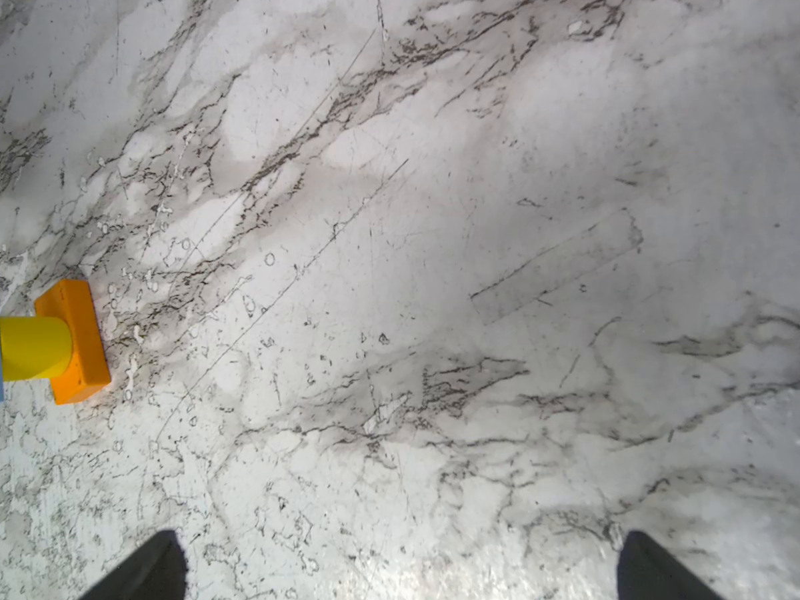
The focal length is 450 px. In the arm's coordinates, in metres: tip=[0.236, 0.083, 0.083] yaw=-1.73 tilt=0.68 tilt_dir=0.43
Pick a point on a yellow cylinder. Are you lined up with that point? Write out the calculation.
Yellow cylinder: at (37, 348)
Going straight down, the gripper lands at: (481, 471)
Offset right in the image ≈ -0.212 m
Offset up in the image ≈ 0.042 m
Image right, in the arm's axes = (cos(yaw), sin(yaw)) = (cos(-1.73), sin(-1.73)) = (-0.159, -0.987)
Image up, in the arm's axes = (-sin(yaw), cos(yaw)) = (0.987, -0.159)
Move = offset right * image right + offset up * image up = -0.212 * (-0.159, -0.987) + 0.042 * (0.987, -0.159) = (0.075, 0.203) m
Target = tip + move = (0.236, 0.083) + (0.075, 0.203) = (0.311, 0.286) m
Distance to move = sqrt(0.075^2 + 0.203^2) = 0.216 m
Lined up (within 0.02 m)? 0.216 >= 0.02, so no
